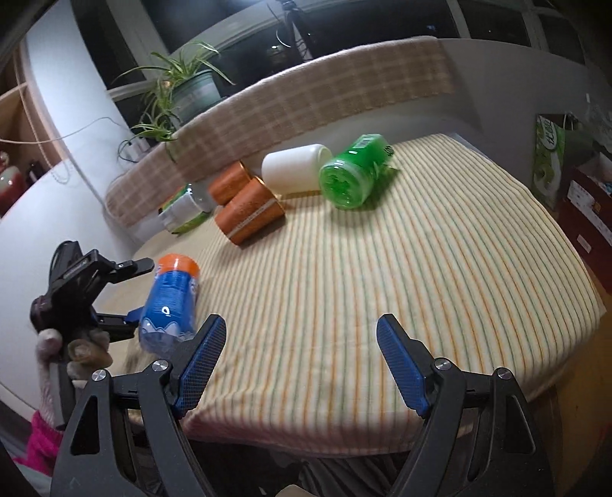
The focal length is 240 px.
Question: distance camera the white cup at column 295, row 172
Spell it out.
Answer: Thirty-two centimetres

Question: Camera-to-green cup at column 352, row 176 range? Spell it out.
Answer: Twenty-five centimetres

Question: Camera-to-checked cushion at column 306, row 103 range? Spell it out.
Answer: Thirty-seven centimetres

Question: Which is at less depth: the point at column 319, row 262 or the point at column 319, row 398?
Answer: The point at column 319, row 398

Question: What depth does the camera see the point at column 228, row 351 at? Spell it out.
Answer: Twenty-one centimetres

